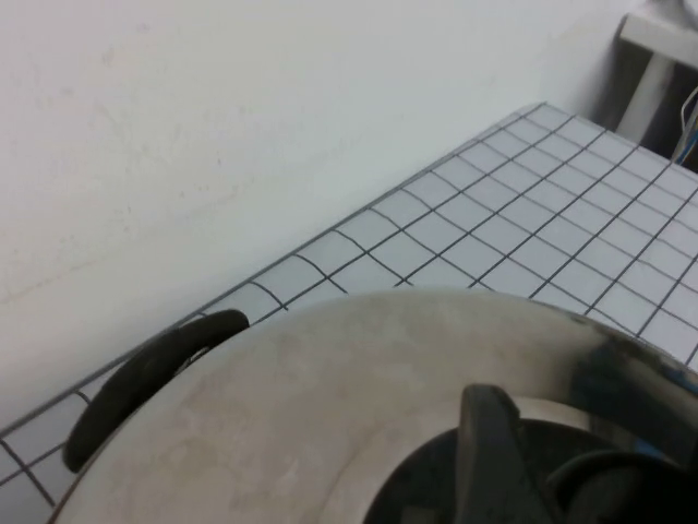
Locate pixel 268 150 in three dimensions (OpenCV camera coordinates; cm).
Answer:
(-5.1, -8.2, 44.4)

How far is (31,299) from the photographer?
355mm

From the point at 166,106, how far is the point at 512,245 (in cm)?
33.2

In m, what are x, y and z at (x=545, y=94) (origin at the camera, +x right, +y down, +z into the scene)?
(0.241, -0.213, 0.797)

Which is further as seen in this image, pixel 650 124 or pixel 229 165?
pixel 650 124

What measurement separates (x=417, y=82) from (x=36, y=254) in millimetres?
336

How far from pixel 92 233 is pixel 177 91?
0.296ft

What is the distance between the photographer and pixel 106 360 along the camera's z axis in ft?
1.39

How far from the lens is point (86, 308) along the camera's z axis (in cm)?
38.9

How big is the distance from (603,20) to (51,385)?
755mm

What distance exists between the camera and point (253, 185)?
0.45m

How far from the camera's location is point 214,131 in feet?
1.29

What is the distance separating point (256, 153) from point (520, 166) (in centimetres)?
34.5

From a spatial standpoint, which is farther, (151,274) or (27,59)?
(151,274)

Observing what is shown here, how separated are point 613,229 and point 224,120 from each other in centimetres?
39.4

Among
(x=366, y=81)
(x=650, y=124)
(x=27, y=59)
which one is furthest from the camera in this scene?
(x=650, y=124)

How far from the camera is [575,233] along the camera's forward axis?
603mm

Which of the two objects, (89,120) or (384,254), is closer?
(89,120)

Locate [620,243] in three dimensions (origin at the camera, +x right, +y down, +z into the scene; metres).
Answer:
(0.249, -0.025, 0.599)

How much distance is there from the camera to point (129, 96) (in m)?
0.34

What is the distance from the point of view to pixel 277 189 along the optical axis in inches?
18.70

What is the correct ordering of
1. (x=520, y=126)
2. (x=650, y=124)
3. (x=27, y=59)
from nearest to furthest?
(x=27, y=59), (x=520, y=126), (x=650, y=124)

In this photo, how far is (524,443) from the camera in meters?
0.09
